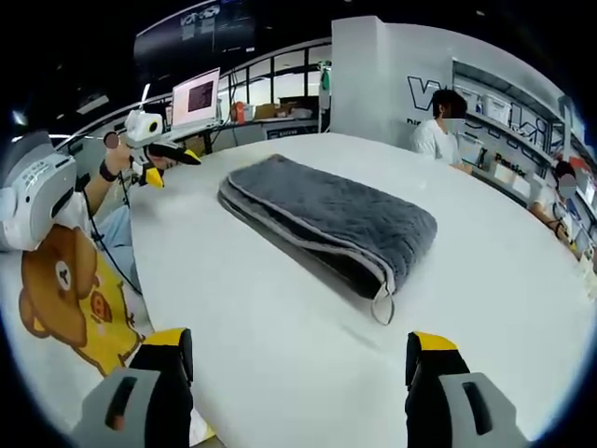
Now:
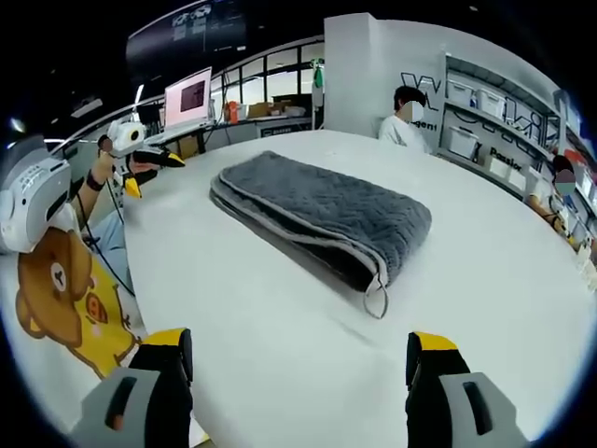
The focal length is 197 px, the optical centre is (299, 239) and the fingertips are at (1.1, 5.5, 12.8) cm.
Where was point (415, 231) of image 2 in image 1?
[421, 239]
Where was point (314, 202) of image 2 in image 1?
[323, 208]
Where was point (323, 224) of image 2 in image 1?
[331, 231]
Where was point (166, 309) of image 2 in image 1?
[173, 308]
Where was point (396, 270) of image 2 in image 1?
[403, 278]
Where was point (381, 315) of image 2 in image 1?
[388, 321]
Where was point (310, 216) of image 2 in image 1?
[318, 222]
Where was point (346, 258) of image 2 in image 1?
[355, 266]
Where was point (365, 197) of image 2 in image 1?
[372, 204]
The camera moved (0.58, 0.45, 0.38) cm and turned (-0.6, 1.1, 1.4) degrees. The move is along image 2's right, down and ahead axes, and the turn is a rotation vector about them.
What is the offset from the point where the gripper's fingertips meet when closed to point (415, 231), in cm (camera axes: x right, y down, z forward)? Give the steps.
In image 1: (421, 239)
Lens distortion: too large to triangulate
Estimated depth ≈ 18.9 cm
Right of the camera ≈ 12.6 cm
Down from the camera ≈ -0.9 cm
Offset = (right, down, depth) - fingertips = (12.6, -0.9, 18.9) - (1.1, 5.5, 12.8) = (11.5, -6.4, 6.1) cm
Is that point where the fingertips would close? no
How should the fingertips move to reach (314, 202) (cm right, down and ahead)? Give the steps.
In image 1: (323, 208)
Lens distortion: small
Without the rotation = (323, 208) rotated by (0.6, -1.1, -1.4) degrees = (318, 205)
Shift in x = 318 - 314 = 4 px, too small to triangulate
Estimated depth ≈ 24.6 cm
Right of the camera = (x - centre x) · depth / focal length = (314 - 299) · 24.6 / 197 = 1.9 cm
Down from the camera = (y - centre y) · depth / focal length = (202 - 239) · 24.6 / 197 = -4.6 cm
Offset = (right, down, depth) - fingertips = (1.9, -4.6, 24.6) - (1.1, 5.5, 12.8) = (0.8, -10.1, 11.8) cm
Is that point where the fingertips would close? no
